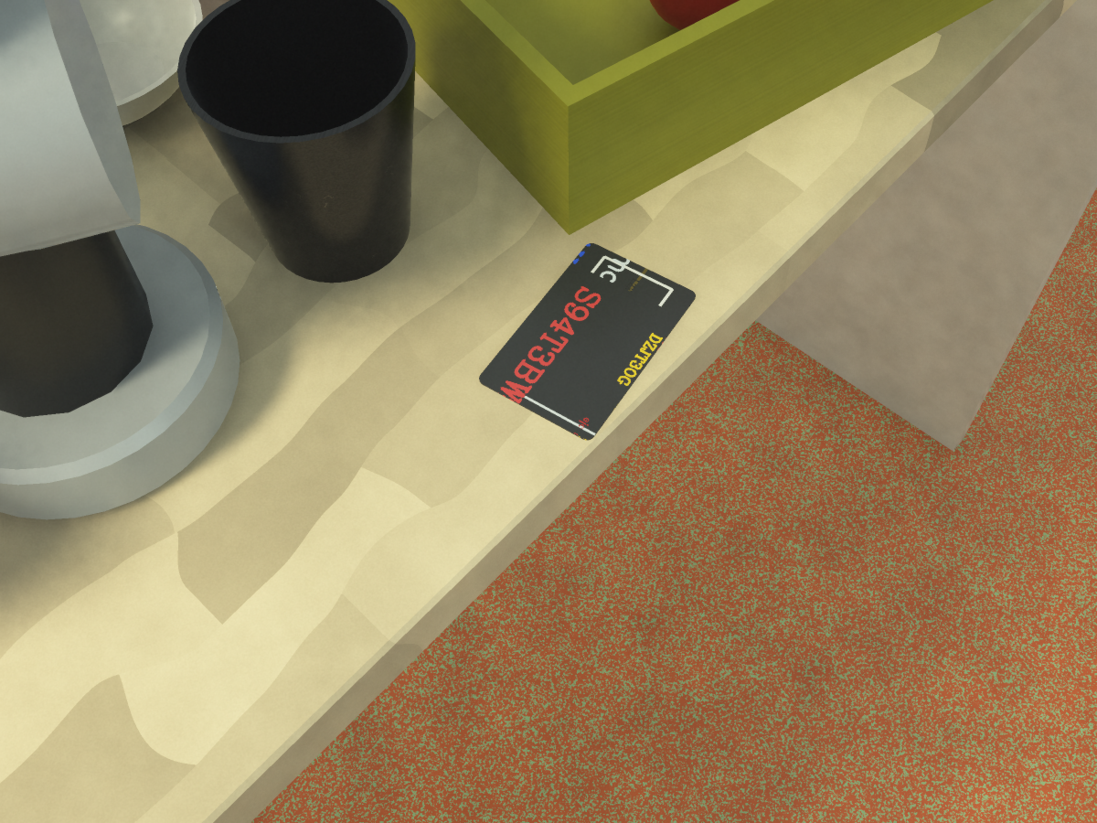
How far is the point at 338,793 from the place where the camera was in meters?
1.187

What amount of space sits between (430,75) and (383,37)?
0.309 feet

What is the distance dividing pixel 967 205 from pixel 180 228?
81.8cm

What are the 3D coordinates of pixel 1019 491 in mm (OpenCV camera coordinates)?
(532, 90, 1352)

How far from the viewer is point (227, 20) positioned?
46.4 cm

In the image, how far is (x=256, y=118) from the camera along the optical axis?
49.8 centimetres

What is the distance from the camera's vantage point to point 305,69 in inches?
19.55

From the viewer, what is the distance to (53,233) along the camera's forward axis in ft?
1.170

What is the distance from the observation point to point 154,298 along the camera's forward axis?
0.464 meters

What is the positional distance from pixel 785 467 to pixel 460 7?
3.145 ft

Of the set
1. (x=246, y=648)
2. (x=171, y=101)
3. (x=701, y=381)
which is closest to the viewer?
(x=246, y=648)

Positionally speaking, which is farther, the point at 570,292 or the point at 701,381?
the point at 701,381

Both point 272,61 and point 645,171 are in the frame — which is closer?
point 272,61

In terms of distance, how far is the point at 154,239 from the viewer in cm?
48.0

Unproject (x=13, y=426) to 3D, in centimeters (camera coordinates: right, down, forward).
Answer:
(-19.4, 0.5, 43.3)

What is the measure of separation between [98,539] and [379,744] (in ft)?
2.682

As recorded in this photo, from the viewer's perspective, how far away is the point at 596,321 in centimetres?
49.6
